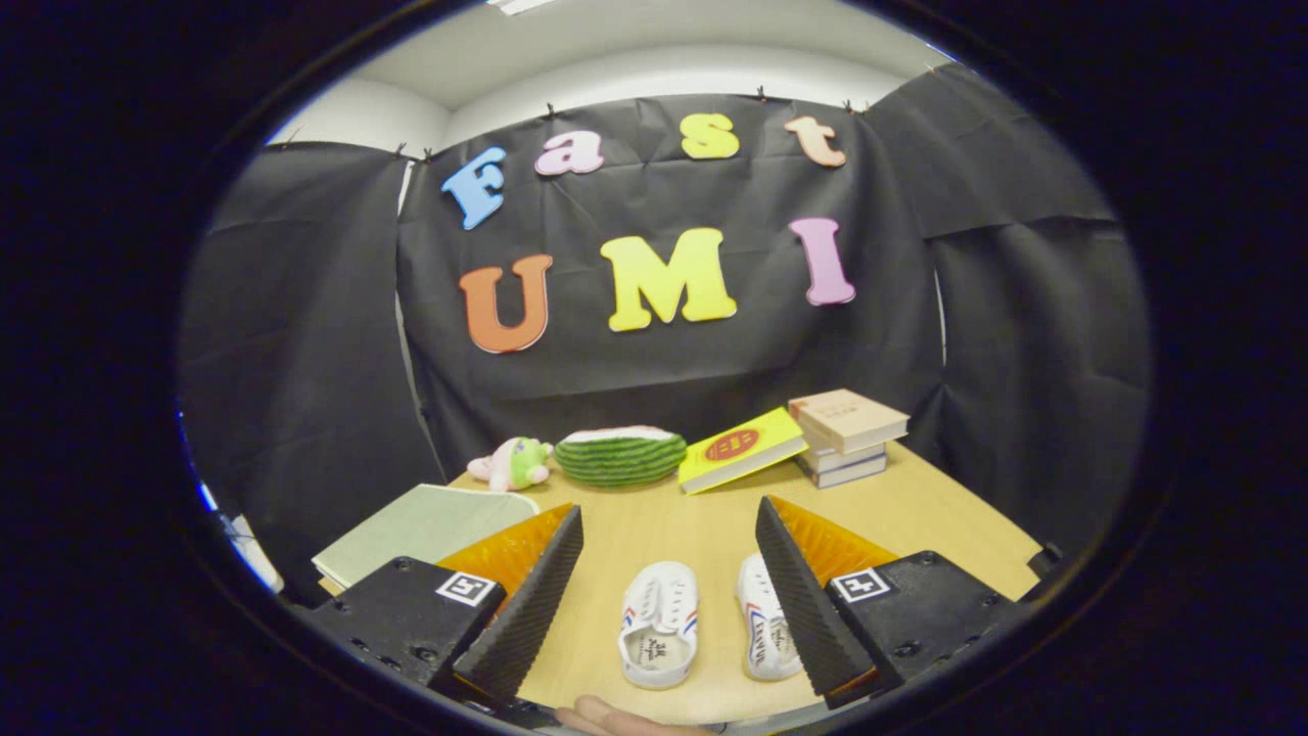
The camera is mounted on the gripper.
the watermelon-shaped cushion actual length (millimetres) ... 289
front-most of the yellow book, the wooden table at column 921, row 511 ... wooden table
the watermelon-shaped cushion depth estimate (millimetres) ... 656
